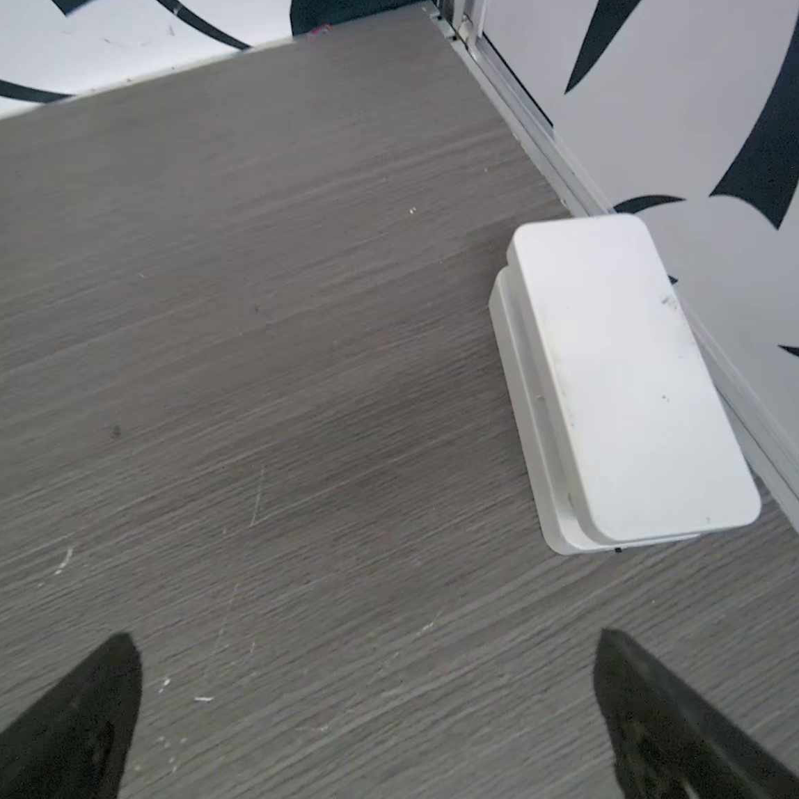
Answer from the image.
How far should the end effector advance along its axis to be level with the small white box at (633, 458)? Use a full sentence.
Ignoring sideways offset, the small white box at (633, 458) is ahead of the fingertips along the gripper's pointing direction by 9.6 centimeters.
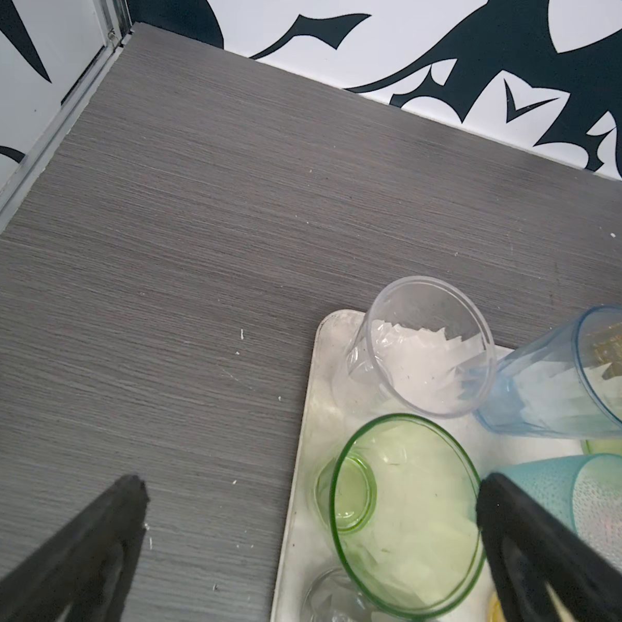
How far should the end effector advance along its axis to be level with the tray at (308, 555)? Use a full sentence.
Ignoring sideways offset, the tray at (308, 555) is ahead of the fingertips along the gripper's pointing direction by 9.4 centimeters.
